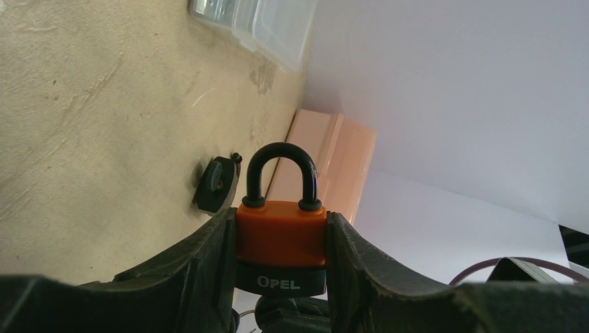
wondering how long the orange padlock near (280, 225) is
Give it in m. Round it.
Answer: 0.07 metres.
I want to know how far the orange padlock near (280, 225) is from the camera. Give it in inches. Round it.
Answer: 5 inches.
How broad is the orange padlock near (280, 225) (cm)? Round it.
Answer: 4 centimetres.
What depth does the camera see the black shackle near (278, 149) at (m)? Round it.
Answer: 0.13 metres.
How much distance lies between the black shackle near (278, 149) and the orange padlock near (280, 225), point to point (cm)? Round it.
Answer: 3 centimetres.
